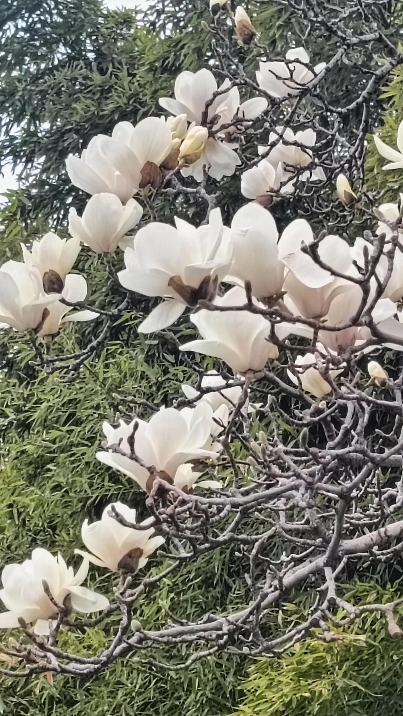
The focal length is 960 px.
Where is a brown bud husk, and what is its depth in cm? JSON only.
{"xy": [195, 293], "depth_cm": 83.1}
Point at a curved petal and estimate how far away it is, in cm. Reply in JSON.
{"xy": [161, 316], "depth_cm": 87.6}
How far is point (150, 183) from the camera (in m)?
1.07
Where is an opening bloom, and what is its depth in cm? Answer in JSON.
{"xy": [176, 265], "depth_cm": 82.7}
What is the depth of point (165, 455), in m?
0.95
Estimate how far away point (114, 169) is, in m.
1.06
